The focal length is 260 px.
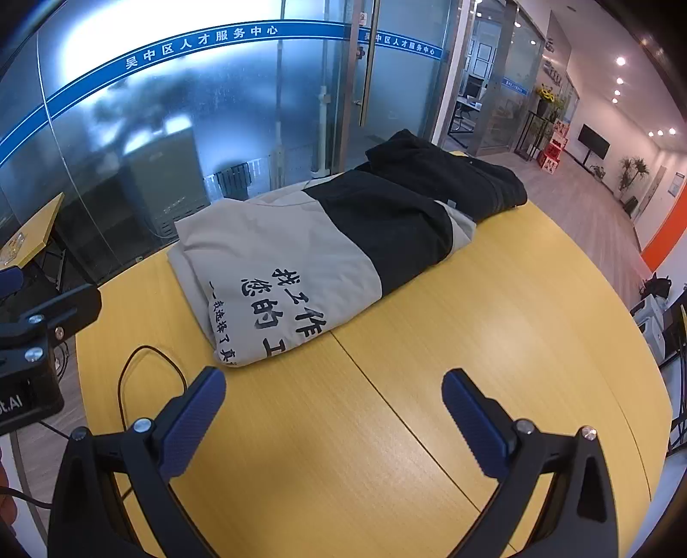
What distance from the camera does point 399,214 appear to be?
33.7 cm

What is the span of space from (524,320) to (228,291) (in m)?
0.464

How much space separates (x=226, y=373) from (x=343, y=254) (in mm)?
206

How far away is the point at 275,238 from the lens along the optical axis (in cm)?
34.6

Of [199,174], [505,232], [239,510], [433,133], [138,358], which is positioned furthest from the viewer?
[433,133]

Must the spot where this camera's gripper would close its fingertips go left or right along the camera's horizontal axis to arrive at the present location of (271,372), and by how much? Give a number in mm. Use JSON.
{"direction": "left", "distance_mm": 72}

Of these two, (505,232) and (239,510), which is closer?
(239,510)

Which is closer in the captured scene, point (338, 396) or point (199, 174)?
point (338, 396)

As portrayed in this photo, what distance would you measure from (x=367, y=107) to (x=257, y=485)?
158.0 centimetres

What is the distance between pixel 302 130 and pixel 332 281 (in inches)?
46.94

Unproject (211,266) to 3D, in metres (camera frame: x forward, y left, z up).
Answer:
(0.305, 0.147, 0.031)

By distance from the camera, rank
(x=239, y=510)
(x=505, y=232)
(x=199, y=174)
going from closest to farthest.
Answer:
(x=239, y=510)
(x=505, y=232)
(x=199, y=174)

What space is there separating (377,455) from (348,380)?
3.87 inches

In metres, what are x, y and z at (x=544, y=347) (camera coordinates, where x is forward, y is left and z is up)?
(0.342, -0.373, -0.096)

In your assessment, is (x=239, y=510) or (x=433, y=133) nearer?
(x=239, y=510)

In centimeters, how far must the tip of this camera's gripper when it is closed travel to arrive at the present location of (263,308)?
15.1

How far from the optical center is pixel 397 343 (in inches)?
13.28

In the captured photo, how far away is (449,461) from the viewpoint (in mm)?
250

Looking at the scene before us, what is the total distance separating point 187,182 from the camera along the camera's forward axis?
103.9cm

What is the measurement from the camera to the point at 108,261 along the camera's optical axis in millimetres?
1024

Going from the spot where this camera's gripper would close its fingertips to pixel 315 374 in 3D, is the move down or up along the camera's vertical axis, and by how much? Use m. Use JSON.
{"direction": "down", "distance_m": 0.062}

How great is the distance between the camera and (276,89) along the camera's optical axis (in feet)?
3.011

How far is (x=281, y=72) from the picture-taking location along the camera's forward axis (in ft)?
2.819

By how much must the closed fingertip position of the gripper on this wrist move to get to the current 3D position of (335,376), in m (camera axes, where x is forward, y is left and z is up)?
(0.179, -0.005, -0.065)

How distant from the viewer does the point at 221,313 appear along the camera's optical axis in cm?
26.4

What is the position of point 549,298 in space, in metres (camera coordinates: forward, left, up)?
(0.401, -0.444, -0.014)

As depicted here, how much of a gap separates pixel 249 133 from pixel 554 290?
4.211 feet
